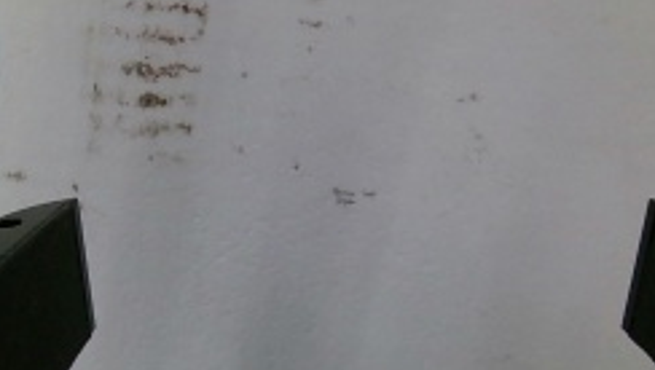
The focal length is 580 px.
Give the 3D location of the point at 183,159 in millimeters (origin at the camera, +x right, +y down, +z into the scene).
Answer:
(-55, -10, 221)

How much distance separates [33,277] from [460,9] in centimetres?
18.3

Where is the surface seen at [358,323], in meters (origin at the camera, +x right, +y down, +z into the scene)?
(0.012, 0.054, 0.228)

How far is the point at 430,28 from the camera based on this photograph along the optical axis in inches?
8.67

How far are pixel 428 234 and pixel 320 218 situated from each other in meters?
0.042

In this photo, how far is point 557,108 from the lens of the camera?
0.224 m

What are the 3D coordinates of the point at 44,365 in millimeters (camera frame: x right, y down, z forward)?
(-42, 27, 83)

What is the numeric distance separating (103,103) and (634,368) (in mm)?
232

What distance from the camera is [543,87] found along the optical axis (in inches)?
8.77

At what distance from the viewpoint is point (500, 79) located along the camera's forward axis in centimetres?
22.2

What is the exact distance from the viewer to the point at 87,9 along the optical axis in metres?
0.216

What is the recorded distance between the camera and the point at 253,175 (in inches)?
8.74

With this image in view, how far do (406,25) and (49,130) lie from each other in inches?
5.52

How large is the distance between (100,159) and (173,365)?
86mm

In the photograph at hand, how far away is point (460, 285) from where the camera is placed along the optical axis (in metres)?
0.228

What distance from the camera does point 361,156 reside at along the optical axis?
0.731ft

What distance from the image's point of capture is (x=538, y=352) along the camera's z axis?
23.1 centimetres

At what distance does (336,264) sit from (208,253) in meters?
0.050
